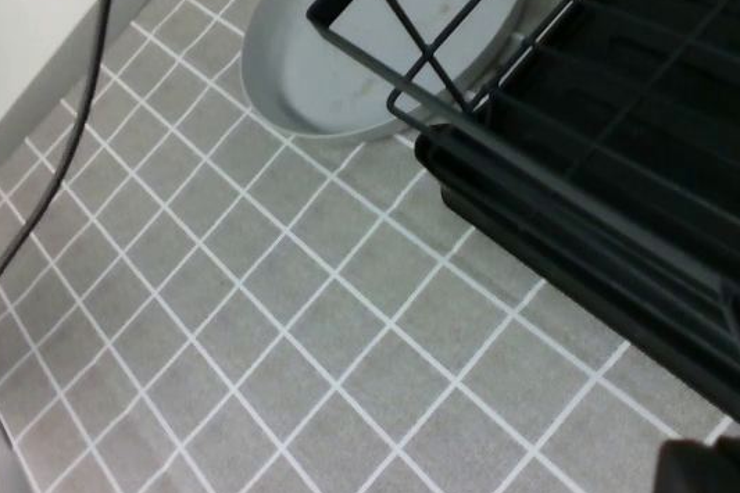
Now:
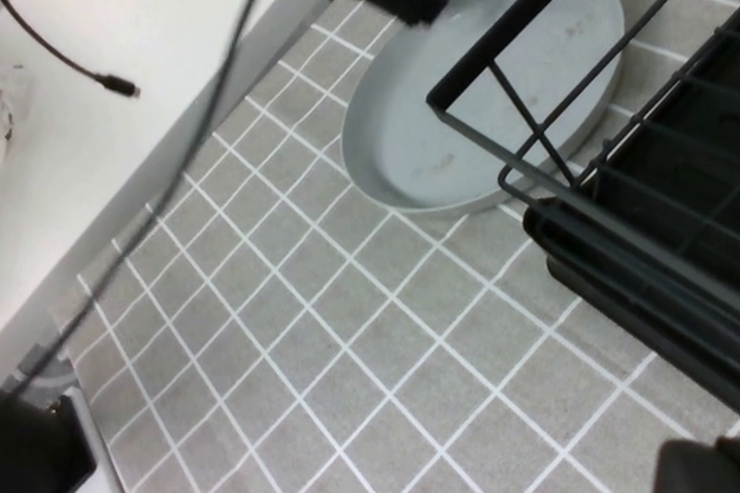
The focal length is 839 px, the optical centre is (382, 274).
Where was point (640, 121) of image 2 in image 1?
[532, 44]
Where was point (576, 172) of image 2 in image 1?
[468, 98]
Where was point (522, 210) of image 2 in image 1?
[414, 137]
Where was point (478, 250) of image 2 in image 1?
[373, 181]
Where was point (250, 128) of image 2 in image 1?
[136, 55]
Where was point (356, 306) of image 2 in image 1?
[249, 241]
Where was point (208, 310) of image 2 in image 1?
[94, 249]
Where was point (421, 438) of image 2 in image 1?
[315, 373]
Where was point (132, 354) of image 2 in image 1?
[14, 298]
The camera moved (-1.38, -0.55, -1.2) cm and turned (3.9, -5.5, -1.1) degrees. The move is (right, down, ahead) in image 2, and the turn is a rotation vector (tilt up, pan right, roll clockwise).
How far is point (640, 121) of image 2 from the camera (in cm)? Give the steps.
Match in image 1: (532, 44)
Lens distortion: small
Corrected for the turn = (532, 44) rotated by (-3.9, 5.5, 1.1) degrees = (618, 104)
Parallax in x = 618 - 640 = -22 px
Pixels from centre = 618 - 382 = 236 px
Depth = (focal length * move right - pixels from centre * move ahead) / parallax = (839 * (-1.38) - 236 * (-1.2)) / (-22) = (-1157.82 - (-283.2)) / (-22) = -874.62 / (-22) = 39.8 cm
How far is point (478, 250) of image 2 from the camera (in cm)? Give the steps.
Match in image 1: (373, 181)
Lens distortion: small
Corrected for the turn = (373, 181) rotated by (-3.9, 5.5, 1.1) degrees = (455, 239)
Parallax in x = 455 - 478 = -23 px
Pixels from centre = 455 - 382 = 73 px
Depth = (focal length * move right - pixels from centre * move ahead) / parallax = (839 * (-1.38) - 73 * (-1.2)) / (-23) = (-1157.82 - (-87.6)) / (-23) = -1070.22 / (-23) = 46.5 cm
